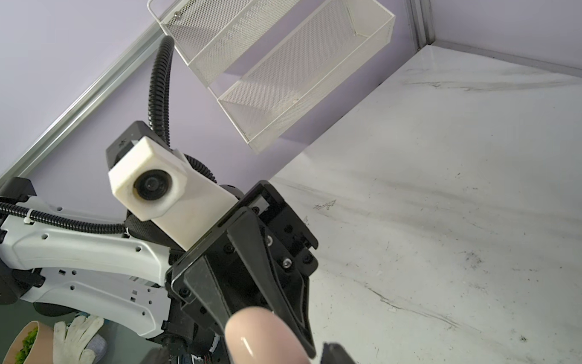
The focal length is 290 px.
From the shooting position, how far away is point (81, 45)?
0.46 metres

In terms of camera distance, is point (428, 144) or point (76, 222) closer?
point (76, 222)

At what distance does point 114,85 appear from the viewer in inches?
19.58

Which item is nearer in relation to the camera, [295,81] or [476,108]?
[476,108]

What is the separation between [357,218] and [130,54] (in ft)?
1.65

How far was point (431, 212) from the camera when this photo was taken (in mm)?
508

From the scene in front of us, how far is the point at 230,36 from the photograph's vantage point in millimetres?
435

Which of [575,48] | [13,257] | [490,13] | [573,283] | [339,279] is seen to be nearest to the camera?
[13,257]

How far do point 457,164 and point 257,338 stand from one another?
0.53 meters

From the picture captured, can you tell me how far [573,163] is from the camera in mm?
466

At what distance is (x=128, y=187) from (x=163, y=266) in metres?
0.17

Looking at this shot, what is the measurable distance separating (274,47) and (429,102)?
33.3 centimetres

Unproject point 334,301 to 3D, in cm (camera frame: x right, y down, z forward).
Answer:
(6.9, 18.5, 48.5)

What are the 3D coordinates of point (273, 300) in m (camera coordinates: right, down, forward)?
(-0.009, 0.054, 0.137)

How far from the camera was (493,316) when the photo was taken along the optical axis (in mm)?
395

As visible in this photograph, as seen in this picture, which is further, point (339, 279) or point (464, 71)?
point (464, 71)

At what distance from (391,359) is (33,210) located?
1.570ft

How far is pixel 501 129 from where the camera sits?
544 millimetres

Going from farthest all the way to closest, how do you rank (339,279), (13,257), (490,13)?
(490,13) > (339,279) > (13,257)

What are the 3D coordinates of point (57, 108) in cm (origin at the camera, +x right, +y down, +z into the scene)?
(-44.6, -13.3, 48.5)

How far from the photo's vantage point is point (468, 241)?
0.46m

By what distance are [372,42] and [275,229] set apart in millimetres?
455

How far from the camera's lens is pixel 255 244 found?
6.35 inches
